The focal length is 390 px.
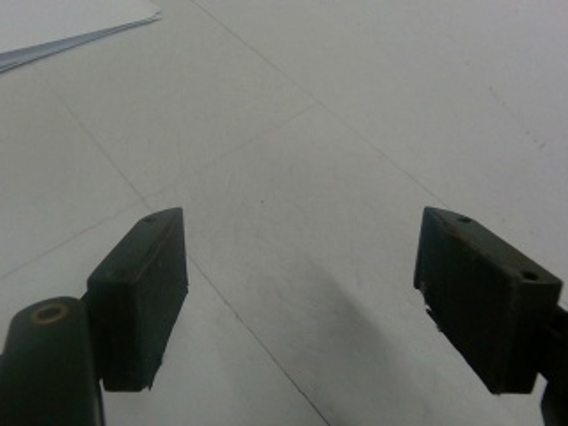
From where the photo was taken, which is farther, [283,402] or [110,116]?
[110,116]

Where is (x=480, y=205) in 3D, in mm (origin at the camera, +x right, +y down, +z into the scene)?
(81, -3, 162)

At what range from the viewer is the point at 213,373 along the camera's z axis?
0.11 metres

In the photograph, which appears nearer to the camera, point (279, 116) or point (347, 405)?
point (347, 405)

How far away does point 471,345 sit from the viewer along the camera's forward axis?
0.263 feet

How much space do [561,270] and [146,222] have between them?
0.15 m

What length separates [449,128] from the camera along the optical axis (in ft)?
0.61

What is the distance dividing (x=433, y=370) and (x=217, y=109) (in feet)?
0.42

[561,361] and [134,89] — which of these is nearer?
[561,361]

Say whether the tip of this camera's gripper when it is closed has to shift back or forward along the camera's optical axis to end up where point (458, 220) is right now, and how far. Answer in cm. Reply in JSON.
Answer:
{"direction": "back", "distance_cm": 2.3}

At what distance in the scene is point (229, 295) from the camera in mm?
124

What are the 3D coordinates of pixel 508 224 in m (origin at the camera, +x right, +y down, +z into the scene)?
(0.090, 0.005, 0.159)

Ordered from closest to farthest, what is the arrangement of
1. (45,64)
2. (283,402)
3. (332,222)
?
(283,402), (332,222), (45,64)

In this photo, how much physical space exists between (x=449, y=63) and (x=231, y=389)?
20.0 cm

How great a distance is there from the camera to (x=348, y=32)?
21.6 centimetres

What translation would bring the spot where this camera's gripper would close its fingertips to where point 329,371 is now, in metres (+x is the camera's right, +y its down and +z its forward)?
(0.010, 0.041, 0.003)

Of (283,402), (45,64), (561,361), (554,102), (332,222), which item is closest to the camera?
(561,361)

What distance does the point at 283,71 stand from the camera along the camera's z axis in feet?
0.62

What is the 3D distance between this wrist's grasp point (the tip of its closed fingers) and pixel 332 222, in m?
0.04

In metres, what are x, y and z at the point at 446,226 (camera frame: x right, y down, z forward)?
(0.036, 0.003, 0.088)

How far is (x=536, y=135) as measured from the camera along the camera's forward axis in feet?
0.63

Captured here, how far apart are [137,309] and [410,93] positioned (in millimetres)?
174

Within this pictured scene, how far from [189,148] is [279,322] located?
7.8cm

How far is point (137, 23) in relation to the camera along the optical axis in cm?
19.1

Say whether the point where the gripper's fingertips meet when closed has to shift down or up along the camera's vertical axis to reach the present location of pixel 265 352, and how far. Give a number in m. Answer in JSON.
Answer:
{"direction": "down", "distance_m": 0.035}

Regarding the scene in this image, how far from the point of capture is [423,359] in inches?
4.82

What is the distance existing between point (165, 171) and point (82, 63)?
7.4 centimetres
